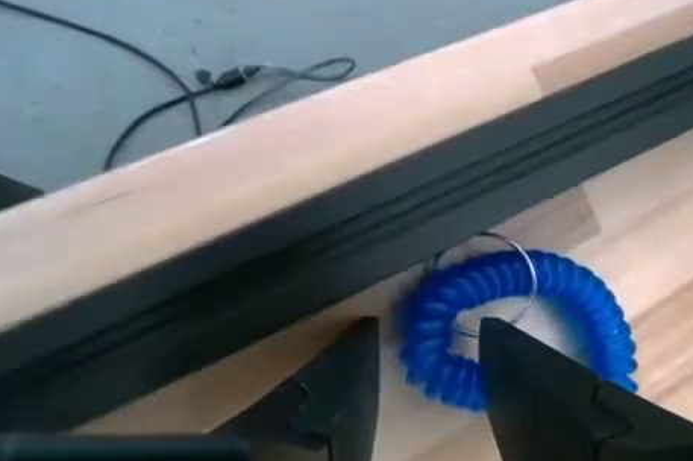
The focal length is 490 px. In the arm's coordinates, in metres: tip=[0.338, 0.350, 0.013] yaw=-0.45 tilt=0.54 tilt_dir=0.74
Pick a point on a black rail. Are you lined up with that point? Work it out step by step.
Black rail: pixel (354, 238)
Spot straight below the gripper: (433, 343)
Offset right in the picture ≈ -0.021 m
Offset up in the picture ≈ 0.020 m
Picture right, in the arm's axes = (cos(yaw), sin(yaw)) = (cos(-0.45), sin(-0.45)) = (0.900, -0.435)
Picture up, in the arm's axes = (-sin(yaw), cos(yaw)) = (0.435, 0.900)
Move = offset right × picture right + offset up × picture up = -0.021 × (0.900, -0.435) + 0.020 × (0.435, 0.900) = (-0.010, 0.027) m
Goal = tip + move = (0.338, 0.350) + (-0.010, 0.027) = (0.328, 0.377) m
Distance to move = √((-0.010)² + 0.027²) = 0.029 m
Lined up (within 0.02 m)? 0.029 ≥ 0.02, so no
